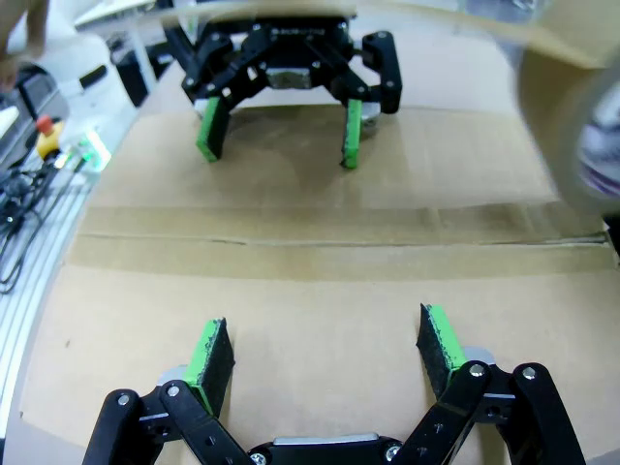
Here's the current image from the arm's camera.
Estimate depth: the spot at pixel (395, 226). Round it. 19 centimetres
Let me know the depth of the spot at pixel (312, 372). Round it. 14 centimetres
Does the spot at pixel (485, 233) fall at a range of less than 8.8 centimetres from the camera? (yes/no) no
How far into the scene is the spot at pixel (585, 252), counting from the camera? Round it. 16 centimetres
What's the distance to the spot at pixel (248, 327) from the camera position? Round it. 16 centimetres
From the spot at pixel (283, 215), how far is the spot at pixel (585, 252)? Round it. 18 centimetres
